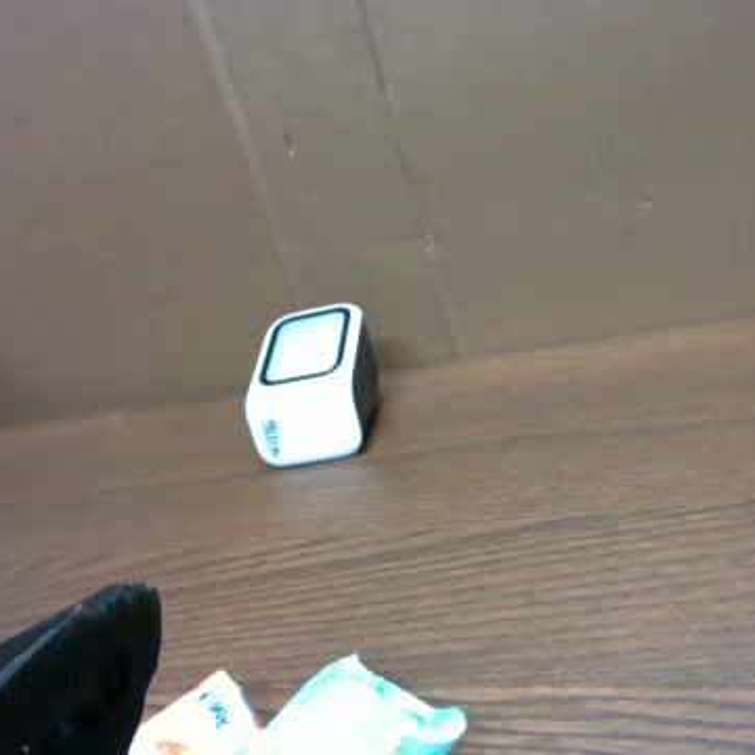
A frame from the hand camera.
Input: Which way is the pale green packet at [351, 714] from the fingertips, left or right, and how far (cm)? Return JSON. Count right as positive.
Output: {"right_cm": -5.3}
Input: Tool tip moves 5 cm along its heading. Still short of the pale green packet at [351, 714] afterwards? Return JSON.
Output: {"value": true}
